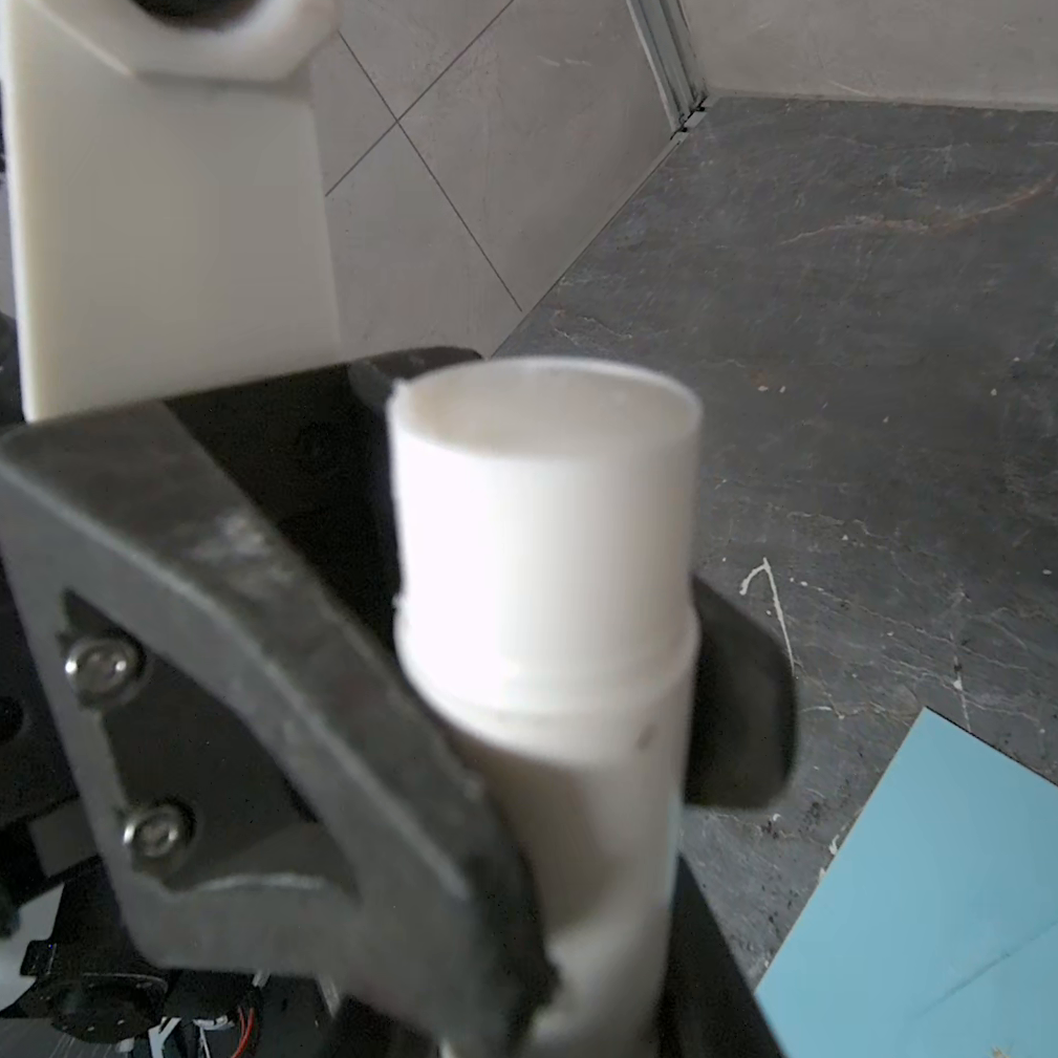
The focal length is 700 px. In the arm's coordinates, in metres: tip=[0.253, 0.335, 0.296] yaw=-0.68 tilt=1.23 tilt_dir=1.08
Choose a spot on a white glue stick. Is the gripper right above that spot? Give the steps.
White glue stick: pixel (540, 450)
Where the gripper would land: (865, 1043)
Gap right in the image ≈ 0.032 m (measured in the arm's xy plane; from this camera angle, the point appears left of the landing spot)
Gap up in the image ≈ 0.009 m
Image right, in the arm's axes = (cos(yaw), sin(yaw)) = (cos(-0.68), sin(-0.68)) = (0.778, -0.629)
Image up, in the arm's axes = (-sin(yaw), cos(yaw)) = (0.629, 0.778)
Move = gap right × image right + gap up × image up = 0.032 × (0.778, -0.629) + 0.009 × (0.629, 0.778) = (0.031, -0.013) m
Target = tip + move = (0.253, 0.335) + (0.031, -0.013) = (0.284, 0.322) m
Length of the move = √(0.031² + (-0.013)²) = 0.034 m
Lined up (within 0.02 m)? 0.034 ≥ 0.02, so no
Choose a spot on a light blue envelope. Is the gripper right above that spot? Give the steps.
Light blue envelope: pixel (973, 966)
Where the gripper would land: (865, 1043)
Gap right in the image ≈ 0.048 m
Gap up in the image ≈ 0.021 m
Image right, in the arm's axes = (cos(yaw), sin(yaw)) = (cos(-0.68), sin(-0.68)) = (0.778, -0.629)
Image up, in the arm's axes = (-sin(yaw), cos(yaw)) = (0.629, 0.778)
Move = gap right × image right + gap up × image up = 0.048 × (0.778, -0.629) + 0.021 × (0.629, 0.778) = (0.051, -0.014) m
Target = tip + move = (0.253, 0.335) + (0.051, -0.014) = (0.304, 0.321) m
Length of the move = √(0.051² + (-0.014)²) = 0.053 m
Lined up (within 0.02 m)? 0.053 ≥ 0.02, so no
